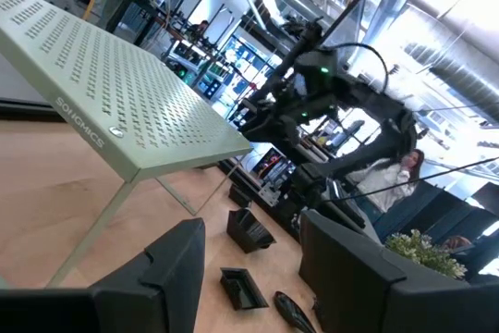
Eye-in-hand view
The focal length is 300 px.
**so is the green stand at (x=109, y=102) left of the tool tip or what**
Yes.

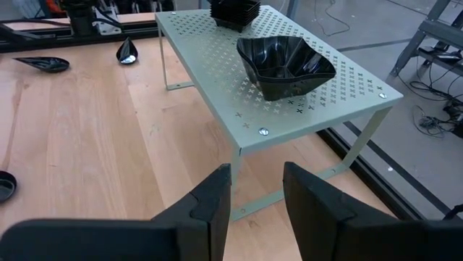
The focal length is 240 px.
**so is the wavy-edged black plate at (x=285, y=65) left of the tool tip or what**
No.

